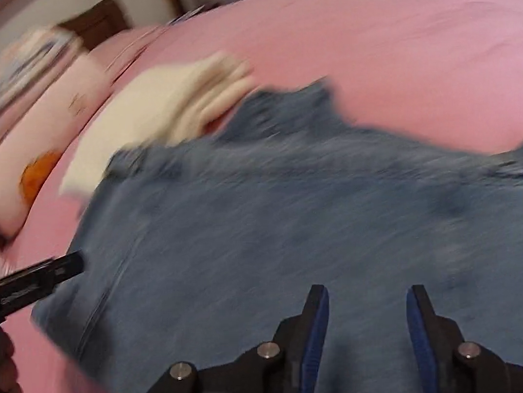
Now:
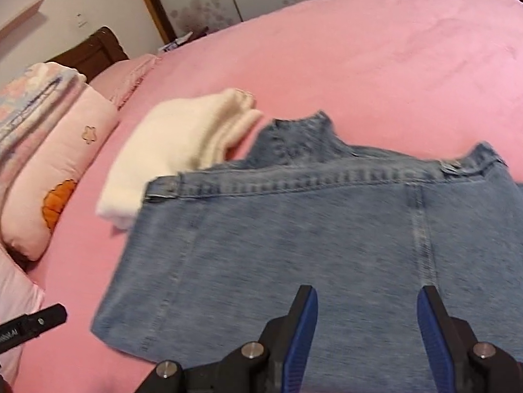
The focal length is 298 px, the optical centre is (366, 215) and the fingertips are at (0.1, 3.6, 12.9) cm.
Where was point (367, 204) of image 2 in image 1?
[375, 206]
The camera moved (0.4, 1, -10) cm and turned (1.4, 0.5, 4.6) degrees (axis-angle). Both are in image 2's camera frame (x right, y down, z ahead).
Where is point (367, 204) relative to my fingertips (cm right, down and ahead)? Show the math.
Same point in image 1: (375, 206)
Lens distortion: too large to triangulate
Estimated depth ≈ 32.0 cm
Right of the camera = (x - centre x) · depth / focal length = (367 - 366) · 32.0 / 298 = 0.1 cm
Down from the camera = (y - centre y) · depth / focal length = (204 - 215) · 32.0 / 298 = -1.2 cm
Offset = (right, down, depth) - fingertips = (0.1, -1.2, 32.0) - (0.1, 3.6, 12.9) = (0.0, -4.8, 19.1) cm
If I closed now, would that point be between the fingertips? no
